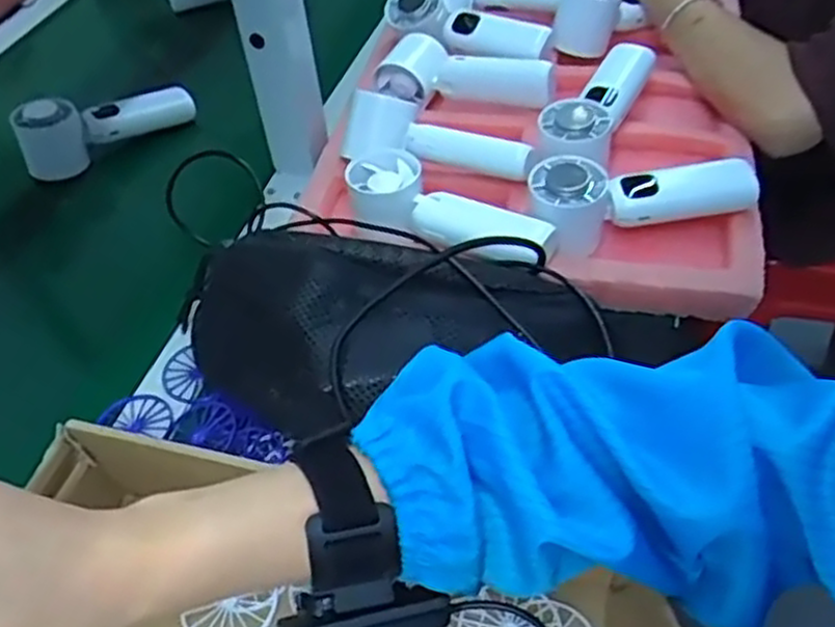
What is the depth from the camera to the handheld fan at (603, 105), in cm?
60.9
